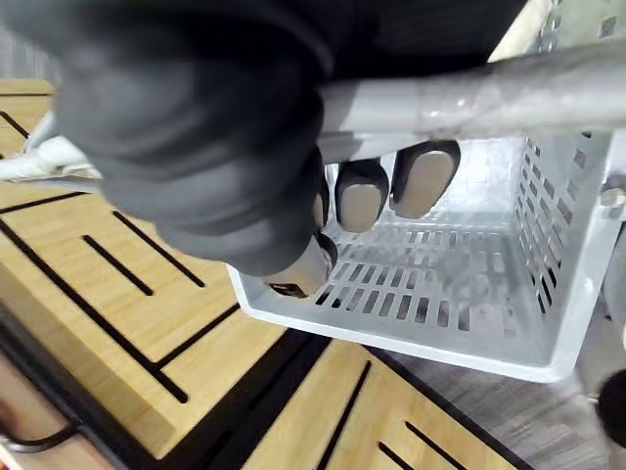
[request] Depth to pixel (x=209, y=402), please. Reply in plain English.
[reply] 51.4 cm, roughly.
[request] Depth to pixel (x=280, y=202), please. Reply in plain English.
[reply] 6.1 cm, roughly.
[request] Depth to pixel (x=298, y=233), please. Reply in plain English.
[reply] 7.1 cm, roughly.
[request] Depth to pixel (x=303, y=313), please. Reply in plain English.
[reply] 30.6 cm, roughly.
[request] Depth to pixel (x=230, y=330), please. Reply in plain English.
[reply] 63.3 cm, roughly.
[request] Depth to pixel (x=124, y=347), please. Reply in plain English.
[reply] 51.7 cm, roughly.
